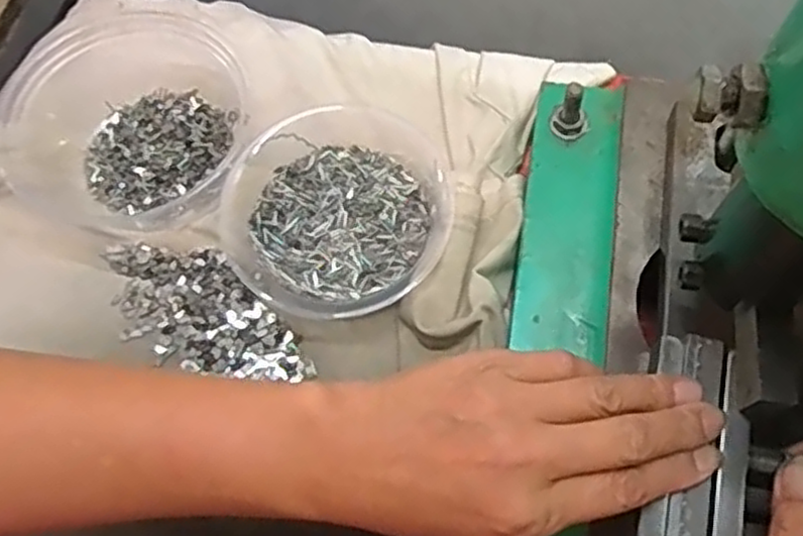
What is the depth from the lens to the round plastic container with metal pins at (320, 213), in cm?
41.3
